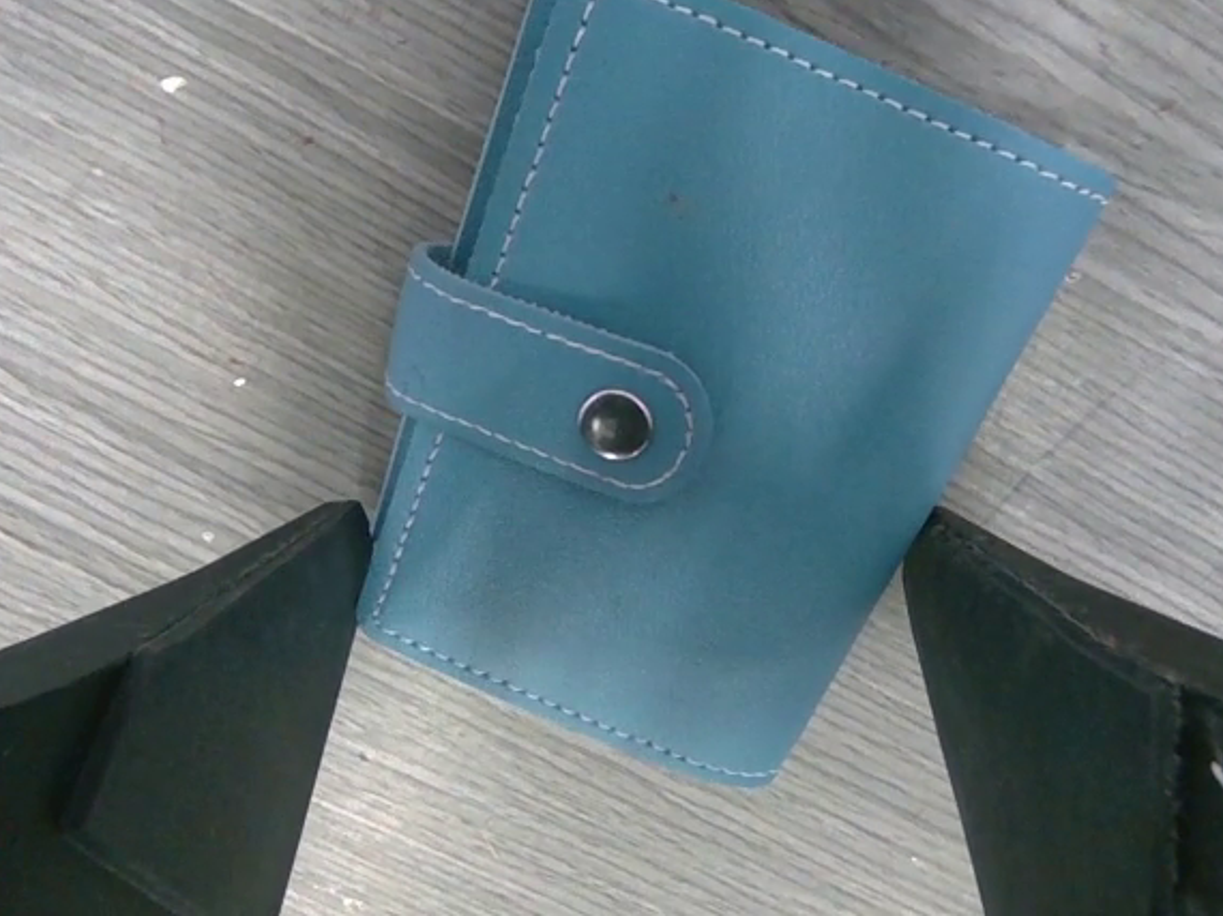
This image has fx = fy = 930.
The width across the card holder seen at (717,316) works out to 77 millimeters.
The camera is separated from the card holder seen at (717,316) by 117 millimeters.
